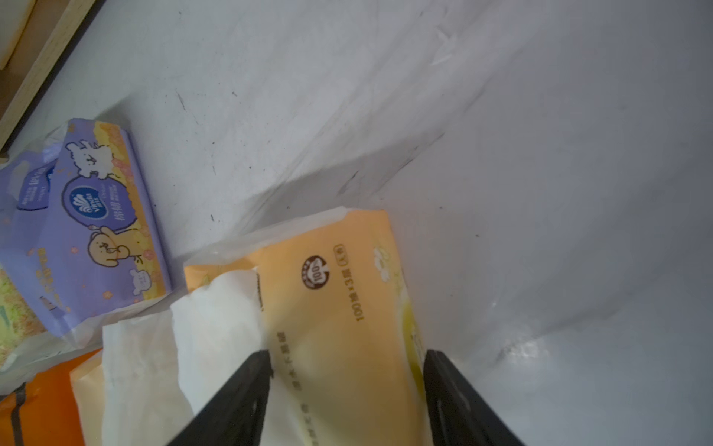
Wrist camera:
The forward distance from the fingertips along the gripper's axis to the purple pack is 6.3 cm.
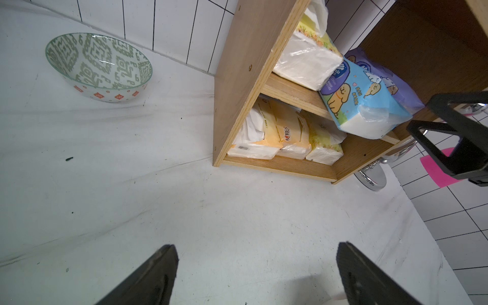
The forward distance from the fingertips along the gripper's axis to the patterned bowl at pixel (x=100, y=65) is 25.5 cm.
